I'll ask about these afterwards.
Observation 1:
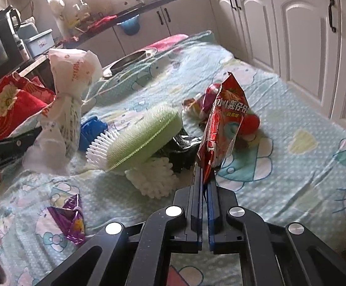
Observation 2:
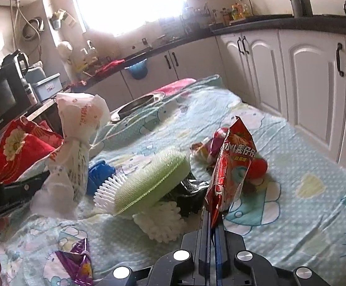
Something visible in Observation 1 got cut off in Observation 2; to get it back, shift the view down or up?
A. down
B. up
A. down
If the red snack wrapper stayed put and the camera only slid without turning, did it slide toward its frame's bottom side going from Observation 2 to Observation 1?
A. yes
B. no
A. yes
